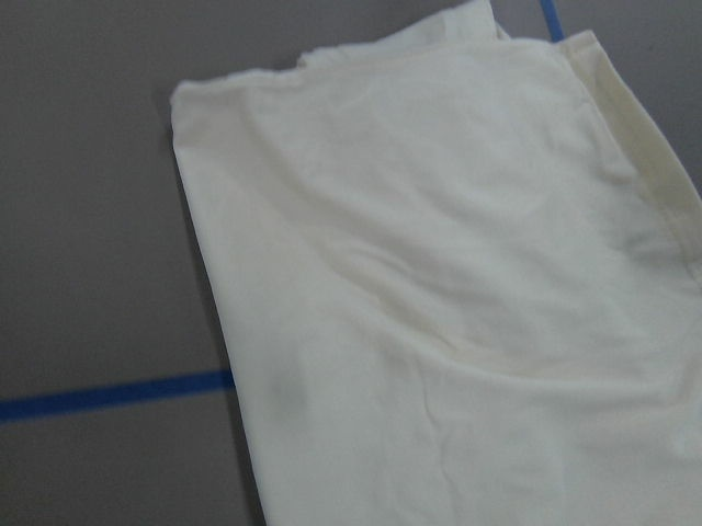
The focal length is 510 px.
Give the depth of the spot at pixel [362, 121] relative to the camera. (Unit: inches) Round it. -> 11 inches
Which is nearer to the camera, would you say: the spot at pixel [293, 288] or the spot at pixel [613, 94]? -> the spot at pixel [293, 288]
Checking: how far is the spot at pixel [29, 224] from my camera right now? (Unit: inches) Round it. -> 10 inches
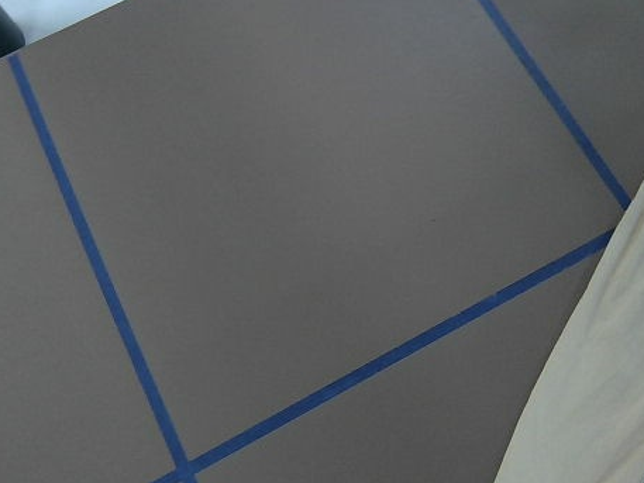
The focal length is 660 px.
Give the depth of the spot at pixel [78, 347] relative to the camera. (Unit: inches) Round it. -> 20 inches
Checking: how far is the spot at pixel [520, 442] from my camera right now? (Unit: inches) Round it. -> 19 inches
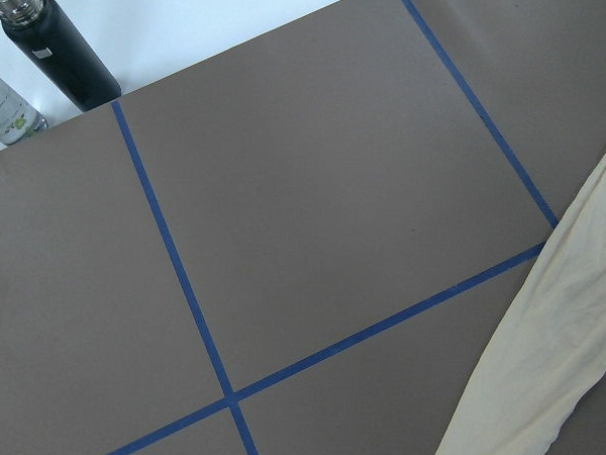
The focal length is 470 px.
Give the depth of the spot at pixel [177, 251] relative to the camera. (Unit: inches) Round it. -> 21 inches
Checking: how far is the spot at pixel [495, 360] from my camera right now? (Unit: inches) Round it. -> 19 inches
